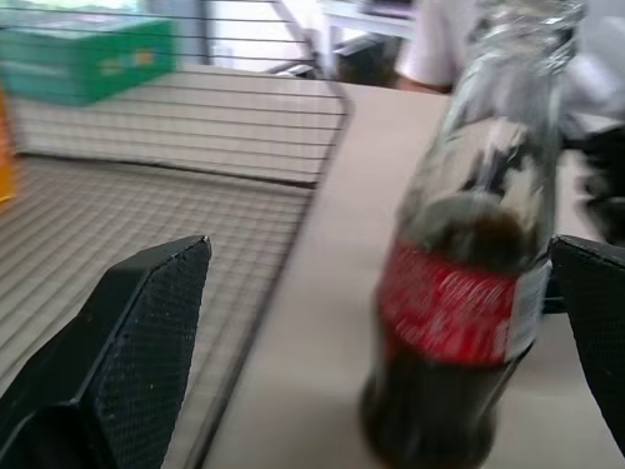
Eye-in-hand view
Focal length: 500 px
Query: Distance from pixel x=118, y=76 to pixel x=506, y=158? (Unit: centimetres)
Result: 52.7 centimeters
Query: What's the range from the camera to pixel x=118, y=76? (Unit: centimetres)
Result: 55.7 centimeters
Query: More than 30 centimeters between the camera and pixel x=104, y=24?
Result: Yes
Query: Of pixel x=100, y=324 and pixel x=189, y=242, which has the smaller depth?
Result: Pixel x=100, y=324
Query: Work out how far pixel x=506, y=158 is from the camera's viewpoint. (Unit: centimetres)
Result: 13.2 centimeters
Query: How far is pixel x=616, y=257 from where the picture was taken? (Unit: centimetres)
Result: 7.9 centimeters
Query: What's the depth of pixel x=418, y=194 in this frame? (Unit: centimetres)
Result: 15.1 centimeters
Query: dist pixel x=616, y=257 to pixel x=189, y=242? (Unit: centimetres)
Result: 7.6 centimeters
